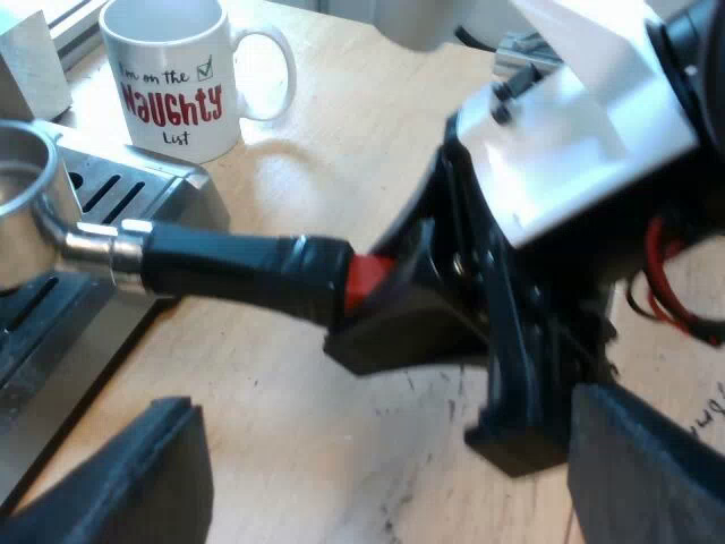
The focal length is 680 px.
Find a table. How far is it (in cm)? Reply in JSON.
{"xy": [340, 147], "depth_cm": 51.4}
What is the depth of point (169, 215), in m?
0.381
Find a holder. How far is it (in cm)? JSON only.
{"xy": [227, 266], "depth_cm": 23.1}
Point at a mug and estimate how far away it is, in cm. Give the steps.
Location: (176, 79)
Opposite edges: (117, 81), (296, 81)
Apparent span = 296 - 117 = 179 px
Actual span ~ 12.0 cm
Depth = focal length * actual span / apparent span = 680 * 12.0 / 179 = 45.6 cm
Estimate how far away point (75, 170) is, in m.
0.396
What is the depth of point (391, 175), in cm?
49.7
